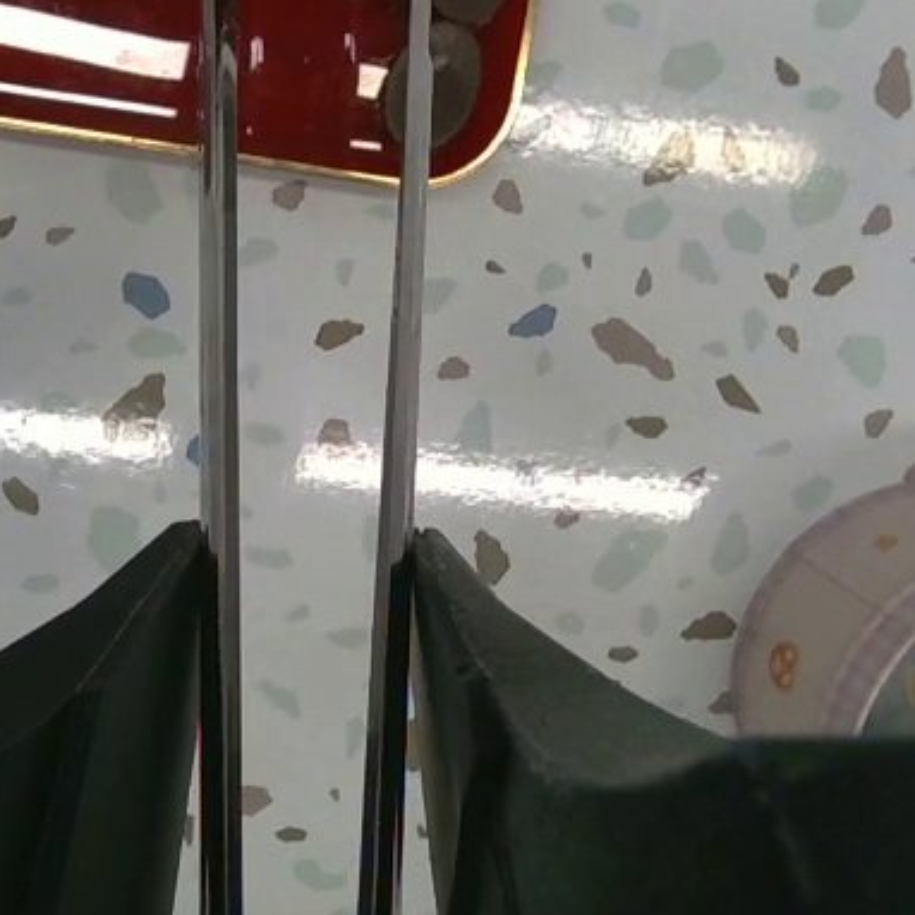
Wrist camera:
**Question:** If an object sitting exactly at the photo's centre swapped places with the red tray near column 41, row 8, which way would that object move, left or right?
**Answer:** left

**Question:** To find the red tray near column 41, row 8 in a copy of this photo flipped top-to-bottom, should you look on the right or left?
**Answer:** left

